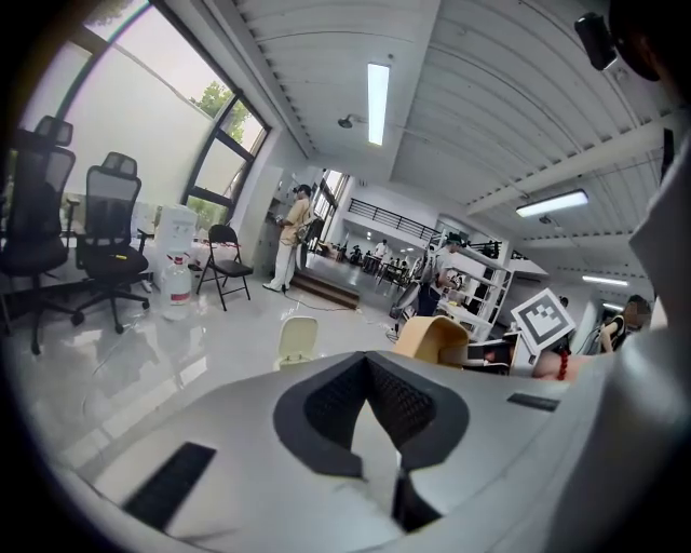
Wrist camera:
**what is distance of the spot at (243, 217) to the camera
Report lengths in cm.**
~220.0cm.

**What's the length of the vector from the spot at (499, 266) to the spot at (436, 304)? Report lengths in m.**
~2.183m.

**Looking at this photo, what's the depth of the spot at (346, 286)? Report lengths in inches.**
~134.6in.

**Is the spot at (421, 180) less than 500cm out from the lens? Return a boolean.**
True

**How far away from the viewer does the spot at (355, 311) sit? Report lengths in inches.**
~108.3in.

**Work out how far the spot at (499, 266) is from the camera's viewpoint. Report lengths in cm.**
~275.5cm.

